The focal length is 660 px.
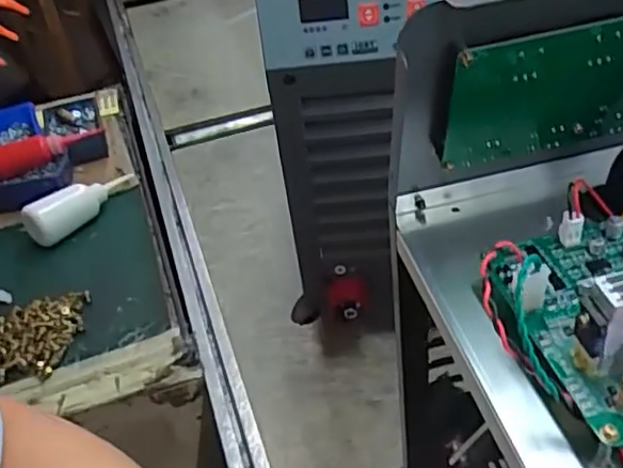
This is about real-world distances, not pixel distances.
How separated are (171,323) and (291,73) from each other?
37.6 centimetres

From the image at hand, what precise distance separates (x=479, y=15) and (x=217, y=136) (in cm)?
99.3

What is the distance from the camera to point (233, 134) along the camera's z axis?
3.994 ft

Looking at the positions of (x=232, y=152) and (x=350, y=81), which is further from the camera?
(x=232, y=152)

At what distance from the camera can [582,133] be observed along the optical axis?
367mm

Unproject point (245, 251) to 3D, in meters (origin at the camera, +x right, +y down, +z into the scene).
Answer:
(-0.091, 0.024, 0.918)

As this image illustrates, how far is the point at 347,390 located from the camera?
2.308 feet

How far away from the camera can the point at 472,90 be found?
387 millimetres

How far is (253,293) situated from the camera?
85.3 cm

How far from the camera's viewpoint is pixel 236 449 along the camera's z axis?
666mm

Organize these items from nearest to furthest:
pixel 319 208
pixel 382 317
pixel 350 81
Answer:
pixel 350 81
pixel 319 208
pixel 382 317

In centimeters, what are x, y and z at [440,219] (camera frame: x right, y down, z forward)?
(8.0, -0.9, 40.8)

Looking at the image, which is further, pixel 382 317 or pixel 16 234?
pixel 16 234

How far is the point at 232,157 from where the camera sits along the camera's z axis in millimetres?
1144

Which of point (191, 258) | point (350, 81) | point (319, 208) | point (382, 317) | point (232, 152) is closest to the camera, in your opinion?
point (350, 81)

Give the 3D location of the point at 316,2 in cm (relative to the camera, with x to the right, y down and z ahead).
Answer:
(0.4, -18.7, 53.2)

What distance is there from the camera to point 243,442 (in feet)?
2.209

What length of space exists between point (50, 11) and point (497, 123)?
229.4 cm

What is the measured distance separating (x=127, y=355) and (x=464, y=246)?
1.588 ft

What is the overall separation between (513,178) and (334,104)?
0.211m

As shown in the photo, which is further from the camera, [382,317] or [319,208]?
[382,317]

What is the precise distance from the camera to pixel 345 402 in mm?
692

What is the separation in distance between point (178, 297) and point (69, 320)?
5.23 inches
